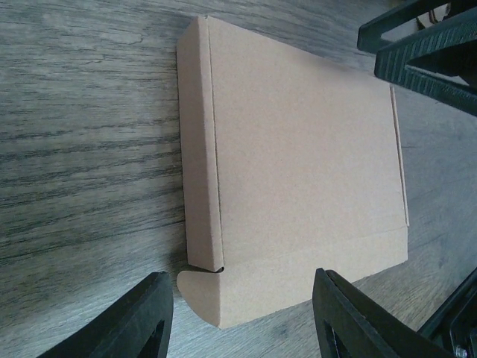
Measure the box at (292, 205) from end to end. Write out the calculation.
Actual span ~ 15.9 cm
Edges: (292, 47), (292, 304)
Span in the image = 304 - 47 = 257 px
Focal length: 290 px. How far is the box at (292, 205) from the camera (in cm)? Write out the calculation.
Distance from the camera = focal length * actual span / span in the image = 290 * 15.9 / 257 = 17.9 cm
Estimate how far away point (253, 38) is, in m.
0.170
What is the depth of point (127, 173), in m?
0.151
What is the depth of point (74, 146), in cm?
13.8
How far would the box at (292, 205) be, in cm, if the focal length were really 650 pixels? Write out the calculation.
Distance from the camera = focal length * actual span / span in the image = 650 * 15.9 / 257 = 40.2 cm
